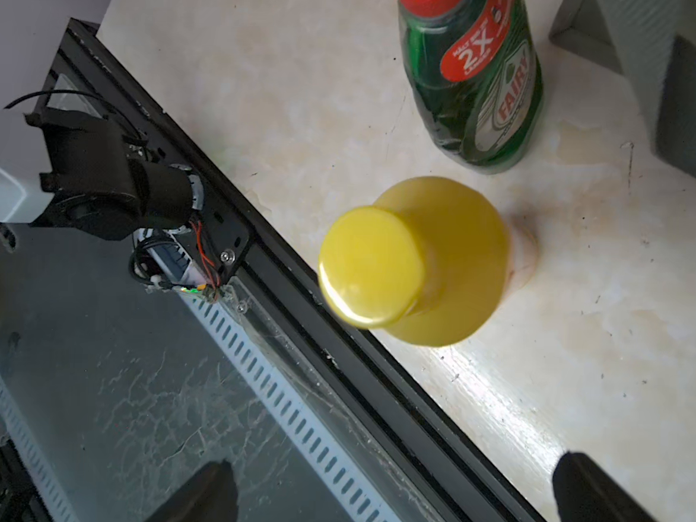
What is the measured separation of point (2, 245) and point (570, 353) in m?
0.78

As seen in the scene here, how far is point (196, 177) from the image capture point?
0.45 meters

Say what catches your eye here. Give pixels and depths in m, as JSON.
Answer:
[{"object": "small orange yellow-capped bottle", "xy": [415, 263], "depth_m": 0.091}, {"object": "dark red-capped bottle", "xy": [470, 60], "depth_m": 0.162}]

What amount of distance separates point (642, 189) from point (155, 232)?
0.48 metres

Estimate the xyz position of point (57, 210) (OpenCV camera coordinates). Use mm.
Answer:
(-213, -36, 326)

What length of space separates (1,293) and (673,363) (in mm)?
839

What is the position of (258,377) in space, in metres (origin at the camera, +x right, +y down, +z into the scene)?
(-0.088, 0.110, 0.424)

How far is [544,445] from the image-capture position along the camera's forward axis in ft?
0.95

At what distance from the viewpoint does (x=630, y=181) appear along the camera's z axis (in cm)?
25.7

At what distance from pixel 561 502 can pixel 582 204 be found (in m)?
0.24

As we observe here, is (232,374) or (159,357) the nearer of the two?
(232,374)

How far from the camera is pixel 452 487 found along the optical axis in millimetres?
324

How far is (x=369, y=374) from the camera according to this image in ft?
1.19

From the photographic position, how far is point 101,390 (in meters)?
0.55

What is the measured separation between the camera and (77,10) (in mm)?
577

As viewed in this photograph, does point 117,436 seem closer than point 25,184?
No

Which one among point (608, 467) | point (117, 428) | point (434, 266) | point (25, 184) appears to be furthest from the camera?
point (117, 428)

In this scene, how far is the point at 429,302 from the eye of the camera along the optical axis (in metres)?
0.10
